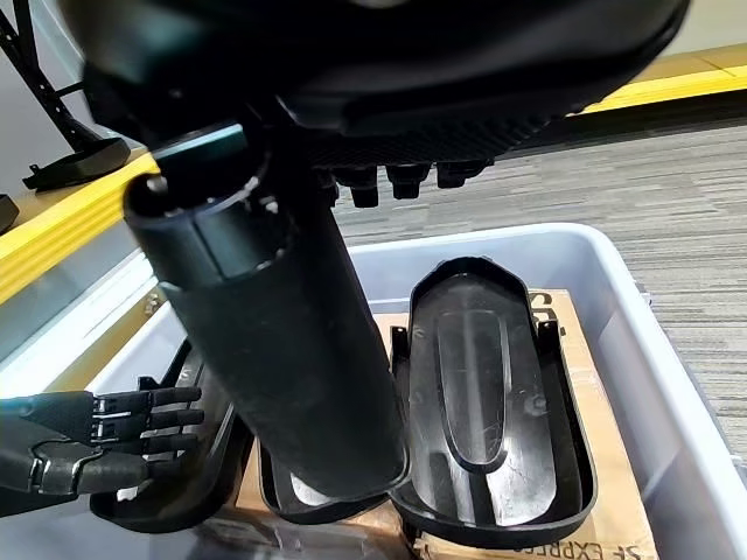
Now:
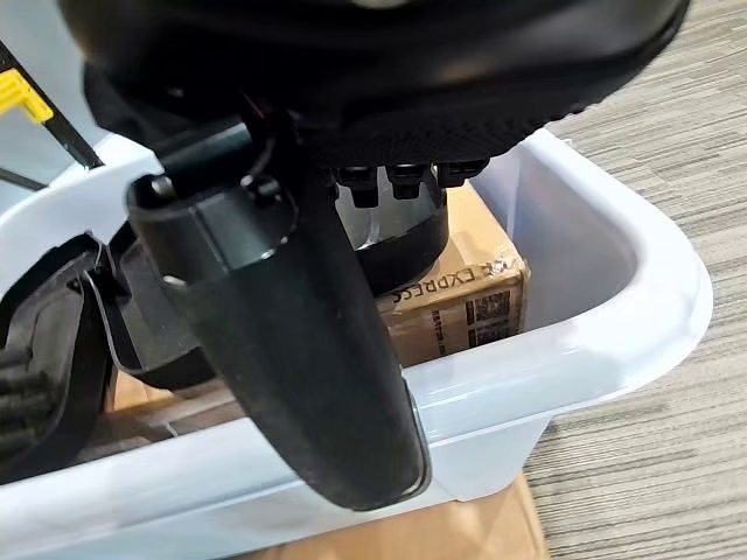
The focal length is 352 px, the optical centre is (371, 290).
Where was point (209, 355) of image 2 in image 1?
on the gripper
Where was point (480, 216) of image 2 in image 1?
[624, 475]
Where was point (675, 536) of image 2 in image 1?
out of view
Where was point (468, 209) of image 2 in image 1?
[612, 458]
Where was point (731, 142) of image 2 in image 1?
out of view
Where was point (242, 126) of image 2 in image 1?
on the gripper
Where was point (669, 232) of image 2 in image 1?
out of view
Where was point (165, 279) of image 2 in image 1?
on the gripper
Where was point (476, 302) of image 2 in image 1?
out of view
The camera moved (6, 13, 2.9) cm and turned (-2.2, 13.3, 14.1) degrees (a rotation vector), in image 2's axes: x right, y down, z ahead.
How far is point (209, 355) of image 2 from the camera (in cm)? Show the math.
In image 1: it moves with the camera, so can't triangulate
Depth by eye: about 6.6 cm
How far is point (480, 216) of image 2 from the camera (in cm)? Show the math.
In image 1: (624, 475)
Lens distortion: small
With the camera's turn undone = (624, 475) rotated by (2.2, -13.3, -14.1) degrees = (543, 388)
Disparity in y = 388 - 216 = 172 px
Pixels from centre = 388 - 290 = 98 px
Depth = (focal length * move down - pixels from centre * move ahead) / disparity = (352 * 13 - 98 * 2.9) / 172 = (4576 - 284.2) / 172 = 4291.8 / 172 = 25.0 cm
